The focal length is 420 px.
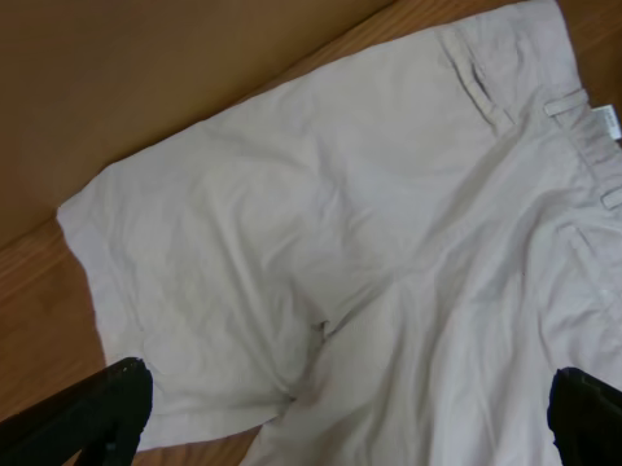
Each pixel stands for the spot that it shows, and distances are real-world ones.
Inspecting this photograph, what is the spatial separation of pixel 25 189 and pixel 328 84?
0.984ft

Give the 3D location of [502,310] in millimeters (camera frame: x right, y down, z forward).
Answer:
(177, 72, 374)

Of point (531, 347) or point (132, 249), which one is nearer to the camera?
point (531, 347)

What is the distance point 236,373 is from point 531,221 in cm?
31.5

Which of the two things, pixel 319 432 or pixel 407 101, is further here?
pixel 407 101

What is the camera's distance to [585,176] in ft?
1.272

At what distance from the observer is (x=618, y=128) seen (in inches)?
15.46

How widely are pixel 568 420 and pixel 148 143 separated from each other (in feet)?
1.425

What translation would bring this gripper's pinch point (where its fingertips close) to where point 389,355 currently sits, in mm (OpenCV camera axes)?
(64, 78, 285)

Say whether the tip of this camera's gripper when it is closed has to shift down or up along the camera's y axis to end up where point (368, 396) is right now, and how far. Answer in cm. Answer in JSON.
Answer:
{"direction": "down", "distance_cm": 11.4}

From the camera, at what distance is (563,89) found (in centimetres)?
41.0

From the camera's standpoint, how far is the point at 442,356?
1.223ft

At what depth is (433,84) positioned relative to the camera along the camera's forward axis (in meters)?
0.431

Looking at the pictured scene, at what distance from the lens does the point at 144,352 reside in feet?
1.358

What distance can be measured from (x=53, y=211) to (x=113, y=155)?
9.0 centimetres

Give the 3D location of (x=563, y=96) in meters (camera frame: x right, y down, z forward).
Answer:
(0.260, -0.141, 0.408)

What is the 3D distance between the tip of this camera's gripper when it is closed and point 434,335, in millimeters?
308

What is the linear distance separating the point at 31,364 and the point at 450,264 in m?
0.412

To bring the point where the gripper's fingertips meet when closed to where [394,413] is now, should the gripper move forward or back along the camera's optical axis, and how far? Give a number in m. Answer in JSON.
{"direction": "forward", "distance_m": 0.274}

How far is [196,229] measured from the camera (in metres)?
0.433

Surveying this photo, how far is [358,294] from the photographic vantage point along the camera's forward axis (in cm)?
39.6

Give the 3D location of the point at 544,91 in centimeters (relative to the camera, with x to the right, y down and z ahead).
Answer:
(24.2, -14.7, 41.2)

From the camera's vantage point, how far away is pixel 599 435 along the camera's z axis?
72 mm

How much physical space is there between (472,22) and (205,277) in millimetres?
388

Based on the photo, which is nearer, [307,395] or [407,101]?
[307,395]
